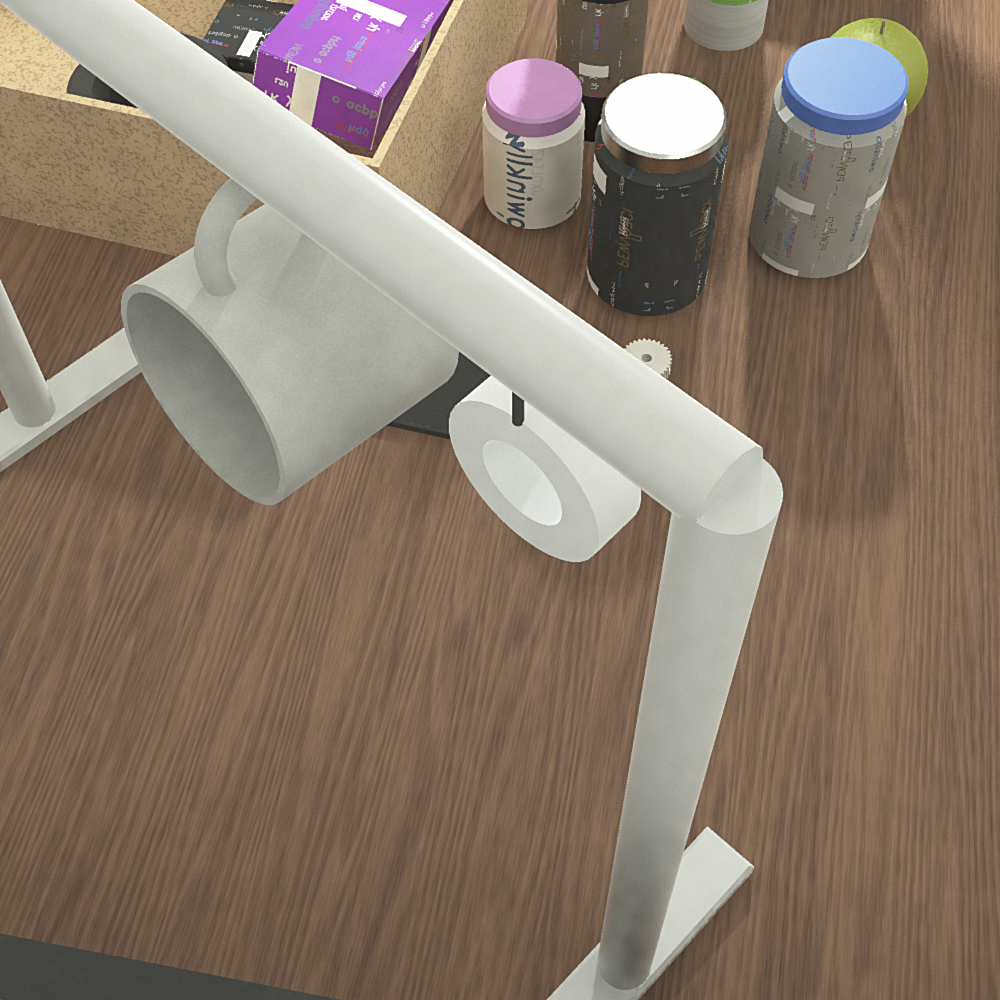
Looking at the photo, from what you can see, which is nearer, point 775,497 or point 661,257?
point 775,497

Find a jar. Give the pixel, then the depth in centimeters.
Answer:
(655, 193), 81.5 centimeters

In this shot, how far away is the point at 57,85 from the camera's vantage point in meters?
1.035

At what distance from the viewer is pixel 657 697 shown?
0.416 m

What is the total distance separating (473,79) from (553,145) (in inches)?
4.58

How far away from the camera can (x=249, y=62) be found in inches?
39.66

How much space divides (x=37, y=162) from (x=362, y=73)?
215 millimetres

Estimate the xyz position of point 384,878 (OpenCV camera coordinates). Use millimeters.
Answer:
(-58, 189, 709)

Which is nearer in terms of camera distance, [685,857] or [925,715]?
[685,857]

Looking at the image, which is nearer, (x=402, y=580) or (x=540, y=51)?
(x=402, y=580)

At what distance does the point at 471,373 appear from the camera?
0.876 metres

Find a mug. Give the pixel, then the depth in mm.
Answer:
(279, 345), 441 mm

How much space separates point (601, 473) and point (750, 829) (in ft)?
1.240

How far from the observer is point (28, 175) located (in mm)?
922

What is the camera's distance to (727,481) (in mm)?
335

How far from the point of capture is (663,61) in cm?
104.7

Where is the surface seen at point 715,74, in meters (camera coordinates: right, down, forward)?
(0.157, -0.311, 1.039)

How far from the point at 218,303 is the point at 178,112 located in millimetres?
60

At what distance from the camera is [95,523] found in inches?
32.58
